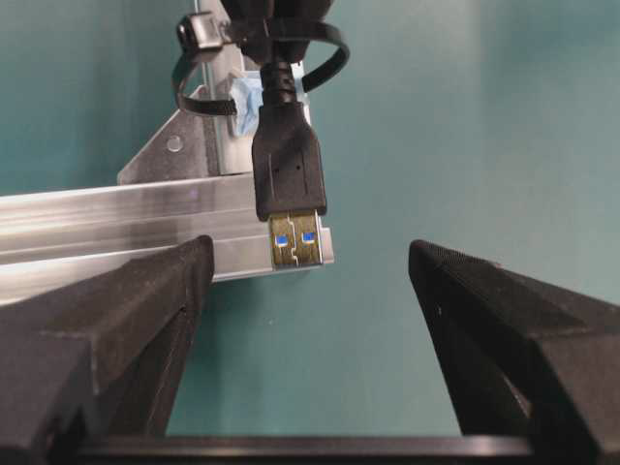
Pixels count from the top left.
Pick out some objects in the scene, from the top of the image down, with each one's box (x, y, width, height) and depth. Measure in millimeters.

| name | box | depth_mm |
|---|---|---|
| black USB cable | [172, 13, 177, 254] | 144 |
| gray metal bracket | [117, 85, 102, 100] | 185 |
| silver aluminum rail | [0, 174, 275, 131] | 170 |

